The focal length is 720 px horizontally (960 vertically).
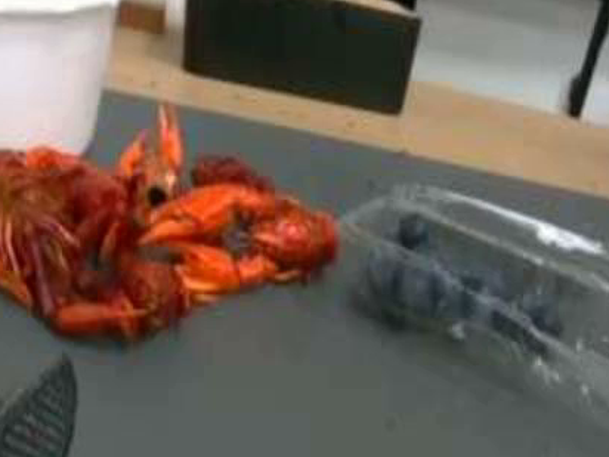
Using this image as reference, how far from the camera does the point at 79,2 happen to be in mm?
429

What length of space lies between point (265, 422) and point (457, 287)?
126 mm

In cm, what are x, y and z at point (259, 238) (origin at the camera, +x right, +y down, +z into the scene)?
(-2.5, 0.5, 40.9)

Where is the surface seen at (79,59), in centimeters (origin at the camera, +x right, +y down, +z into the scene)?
(-13.8, -7.7, 44.7)

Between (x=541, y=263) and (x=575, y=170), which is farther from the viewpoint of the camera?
(x=575, y=170)

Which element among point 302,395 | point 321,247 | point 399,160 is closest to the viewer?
point 302,395

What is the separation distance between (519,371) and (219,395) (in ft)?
0.538

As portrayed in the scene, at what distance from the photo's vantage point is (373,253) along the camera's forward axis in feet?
1.313

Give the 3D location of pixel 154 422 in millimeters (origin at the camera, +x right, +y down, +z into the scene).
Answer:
(-65, 63, 308)

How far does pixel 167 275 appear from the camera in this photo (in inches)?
14.14

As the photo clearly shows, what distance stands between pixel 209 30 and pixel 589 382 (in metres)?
0.467

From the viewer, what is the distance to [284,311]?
1.311 ft

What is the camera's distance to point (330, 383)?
35.5 centimetres

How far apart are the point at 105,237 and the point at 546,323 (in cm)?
25.0

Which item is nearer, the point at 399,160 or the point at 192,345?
the point at 192,345

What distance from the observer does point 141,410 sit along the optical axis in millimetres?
311

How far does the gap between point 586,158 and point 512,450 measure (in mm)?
504

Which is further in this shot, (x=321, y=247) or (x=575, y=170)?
(x=575, y=170)

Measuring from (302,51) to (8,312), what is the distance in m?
0.432

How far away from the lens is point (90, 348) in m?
0.337

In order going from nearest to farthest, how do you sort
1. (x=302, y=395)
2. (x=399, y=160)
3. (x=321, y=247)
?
(x=302, y=395) → (x=321, y=247) → (x=399, y=160)

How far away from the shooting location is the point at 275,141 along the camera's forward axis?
61.9cm

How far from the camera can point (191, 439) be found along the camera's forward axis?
0.997 ft
